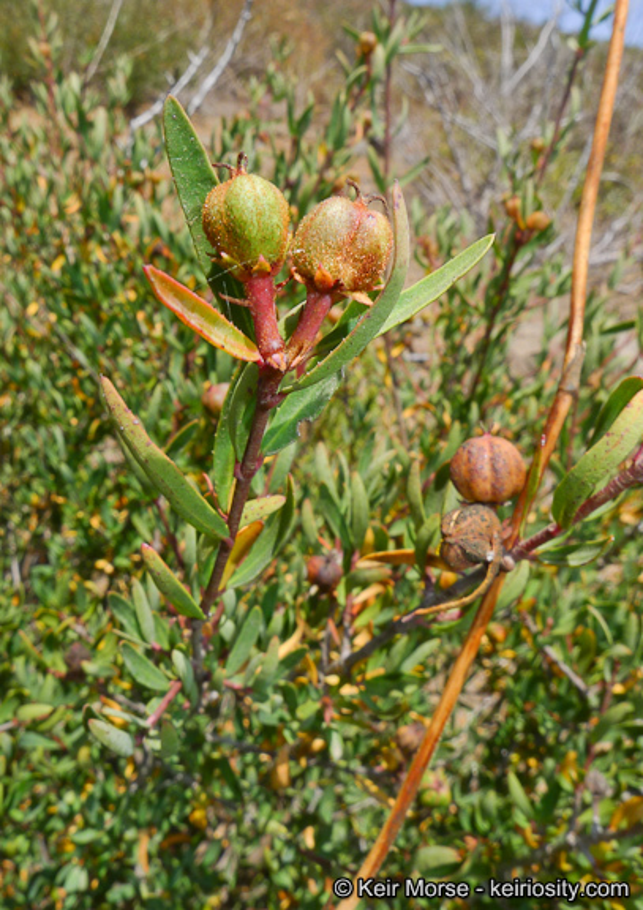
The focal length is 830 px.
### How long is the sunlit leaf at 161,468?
Approximately 21 millimetres

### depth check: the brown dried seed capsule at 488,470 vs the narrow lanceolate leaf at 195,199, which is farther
The brown dried seed capsule

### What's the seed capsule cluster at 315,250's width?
Approximately 18 millimetres

